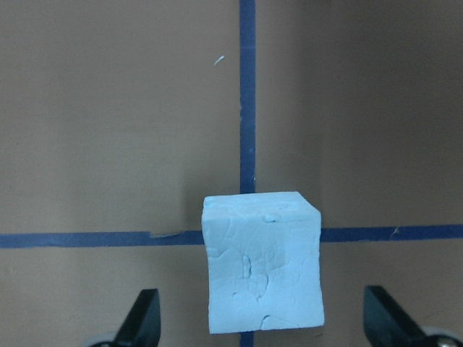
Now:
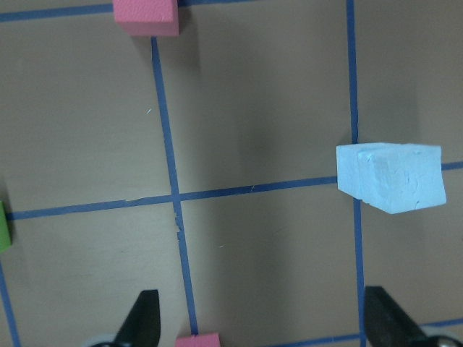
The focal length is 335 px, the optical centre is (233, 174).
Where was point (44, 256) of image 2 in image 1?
out of view
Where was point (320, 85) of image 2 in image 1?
out of view
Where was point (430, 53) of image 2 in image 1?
out of view
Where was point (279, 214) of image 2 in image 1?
[437, 284]
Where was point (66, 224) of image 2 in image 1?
[33, 266]
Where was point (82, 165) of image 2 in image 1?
[74, 156]
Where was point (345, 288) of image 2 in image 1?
out of view
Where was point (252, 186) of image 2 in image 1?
[395, 228]
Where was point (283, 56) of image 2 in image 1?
out of view
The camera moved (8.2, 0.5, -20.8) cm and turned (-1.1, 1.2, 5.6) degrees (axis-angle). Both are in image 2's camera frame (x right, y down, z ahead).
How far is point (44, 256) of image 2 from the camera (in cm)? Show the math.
Same point in image 1: out of view, so can't triangulate
Depth ≈ 43.1 cm
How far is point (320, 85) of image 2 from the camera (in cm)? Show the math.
Same point in image 1: out of view, so can't triangulate
Depth ≈ 42.3 cm
